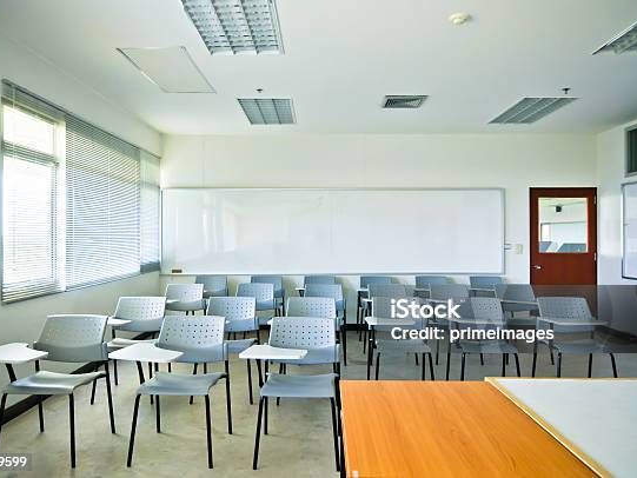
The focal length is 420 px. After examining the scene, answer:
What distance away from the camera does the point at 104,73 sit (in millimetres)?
4243

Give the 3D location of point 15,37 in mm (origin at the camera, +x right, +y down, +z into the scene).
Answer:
(-2524, -1685, 3437)

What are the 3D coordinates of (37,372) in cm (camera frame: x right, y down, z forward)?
(-219, 104, 320)

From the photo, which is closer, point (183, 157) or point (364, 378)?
point (364, 378)

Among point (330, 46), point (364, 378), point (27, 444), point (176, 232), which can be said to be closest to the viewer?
point (27, 444)

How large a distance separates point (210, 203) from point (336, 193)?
6.69ft

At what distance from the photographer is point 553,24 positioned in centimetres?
329

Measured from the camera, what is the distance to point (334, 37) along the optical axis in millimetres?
3471

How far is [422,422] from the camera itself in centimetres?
151

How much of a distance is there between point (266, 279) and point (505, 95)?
4061mm

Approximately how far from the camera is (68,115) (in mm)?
4318

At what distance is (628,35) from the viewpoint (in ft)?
11.4

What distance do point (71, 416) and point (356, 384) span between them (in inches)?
78.5

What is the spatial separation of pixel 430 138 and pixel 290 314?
4256mm

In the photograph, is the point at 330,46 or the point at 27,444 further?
the point at 330,46

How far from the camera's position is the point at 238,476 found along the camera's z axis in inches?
100

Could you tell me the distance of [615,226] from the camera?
6.45 meters

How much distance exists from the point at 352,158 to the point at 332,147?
367mm

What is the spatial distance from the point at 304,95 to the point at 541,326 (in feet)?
11.9

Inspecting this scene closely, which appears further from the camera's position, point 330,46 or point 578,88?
point 578,88

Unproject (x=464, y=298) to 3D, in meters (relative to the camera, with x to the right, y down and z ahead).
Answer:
(1.86, 0.76, 5.35)

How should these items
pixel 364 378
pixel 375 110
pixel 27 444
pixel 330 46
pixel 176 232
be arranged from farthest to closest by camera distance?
1. pixel 176 232
2. pixel 375 110
3. pixel 364 378
4. pixel 330 46
5. pixel 27 444

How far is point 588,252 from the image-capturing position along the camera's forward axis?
22.5 ft
